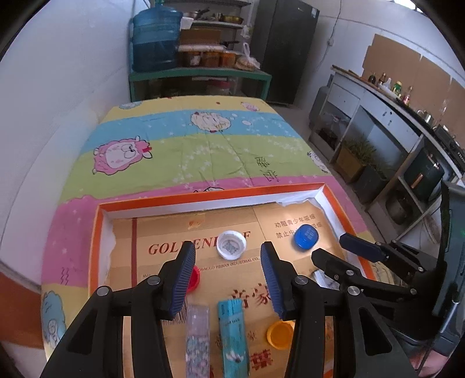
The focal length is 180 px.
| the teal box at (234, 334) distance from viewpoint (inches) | 4.8 |
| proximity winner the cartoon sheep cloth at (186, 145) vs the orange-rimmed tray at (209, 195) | orange-rimmed tray |
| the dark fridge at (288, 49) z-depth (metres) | 1.418 |
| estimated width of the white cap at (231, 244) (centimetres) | 3.2 |
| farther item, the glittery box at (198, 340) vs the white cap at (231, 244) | white cap |
